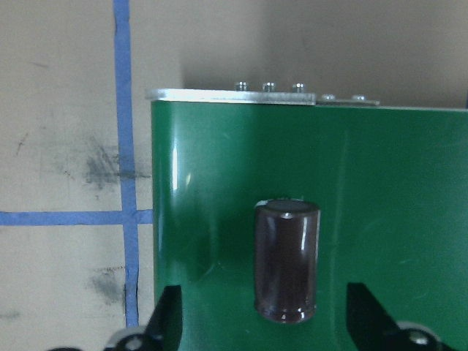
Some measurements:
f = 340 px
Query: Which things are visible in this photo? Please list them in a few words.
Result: Dark cylinder, green surface, metal edging, tape lines, gripper fingers
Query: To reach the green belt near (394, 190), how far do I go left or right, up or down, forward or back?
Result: Right by 71 millimetres, up by 48 millimetres, forward by 22 millimetres
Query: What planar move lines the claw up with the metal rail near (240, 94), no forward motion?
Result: Left by 10 millimetres, up by 96 millimetres
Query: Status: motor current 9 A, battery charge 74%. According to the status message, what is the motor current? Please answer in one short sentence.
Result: The motor current is 9 A.
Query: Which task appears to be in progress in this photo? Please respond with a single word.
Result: Grasping
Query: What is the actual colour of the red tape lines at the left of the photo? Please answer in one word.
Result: Blue
